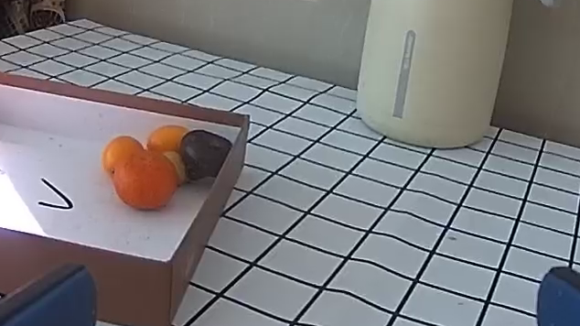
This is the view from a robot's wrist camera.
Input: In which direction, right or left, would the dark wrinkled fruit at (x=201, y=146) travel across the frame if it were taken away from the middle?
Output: Left.
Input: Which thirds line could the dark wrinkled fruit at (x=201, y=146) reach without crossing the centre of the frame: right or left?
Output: Left.
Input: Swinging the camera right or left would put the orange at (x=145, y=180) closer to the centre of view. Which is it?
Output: Left.
